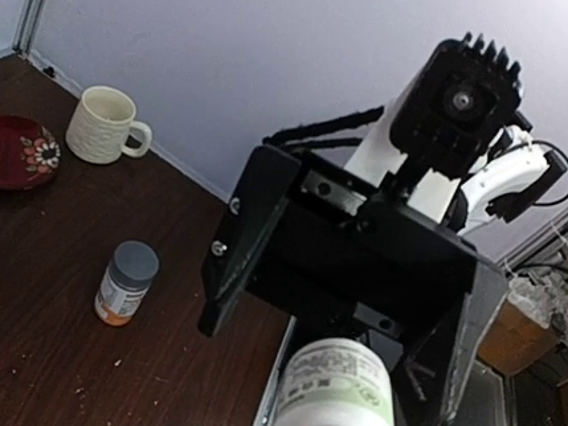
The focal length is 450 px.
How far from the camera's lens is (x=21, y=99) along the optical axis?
0.666m

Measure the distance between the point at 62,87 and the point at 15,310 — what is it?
45.9 centimetres

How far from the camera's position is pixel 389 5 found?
23.60 inches

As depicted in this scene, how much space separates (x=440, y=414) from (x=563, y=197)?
687 millimetres

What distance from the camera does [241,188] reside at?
0.546ft

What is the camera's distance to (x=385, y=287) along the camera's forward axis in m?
0.202

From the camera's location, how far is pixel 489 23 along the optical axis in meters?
0.568

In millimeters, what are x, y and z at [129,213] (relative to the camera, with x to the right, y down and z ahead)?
(-233, -2, 645)

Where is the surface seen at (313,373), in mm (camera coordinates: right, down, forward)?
(7, 38, 100)

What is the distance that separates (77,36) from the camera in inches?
29.79

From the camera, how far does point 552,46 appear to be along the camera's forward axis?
55.1 cm

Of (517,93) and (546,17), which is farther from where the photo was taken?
(546,17)

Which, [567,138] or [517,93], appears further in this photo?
[567,138]

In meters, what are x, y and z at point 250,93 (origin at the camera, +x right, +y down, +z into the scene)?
(-0.057, -0.200, 0.730)

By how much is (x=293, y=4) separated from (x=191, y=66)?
8.16 inches

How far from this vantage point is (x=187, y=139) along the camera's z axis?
807 millimetres

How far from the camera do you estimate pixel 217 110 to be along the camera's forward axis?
2.494 ft

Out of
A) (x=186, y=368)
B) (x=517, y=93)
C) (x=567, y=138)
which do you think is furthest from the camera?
(x=567, y=138)

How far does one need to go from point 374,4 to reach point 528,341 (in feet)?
2.399

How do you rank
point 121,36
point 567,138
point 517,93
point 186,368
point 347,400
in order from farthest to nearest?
point 121,36
point 567,138
point 186,368
point 517,93
point 347,400

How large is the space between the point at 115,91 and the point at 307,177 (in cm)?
58.0

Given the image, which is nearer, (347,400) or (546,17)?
(347,400)

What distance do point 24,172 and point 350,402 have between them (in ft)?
2.058
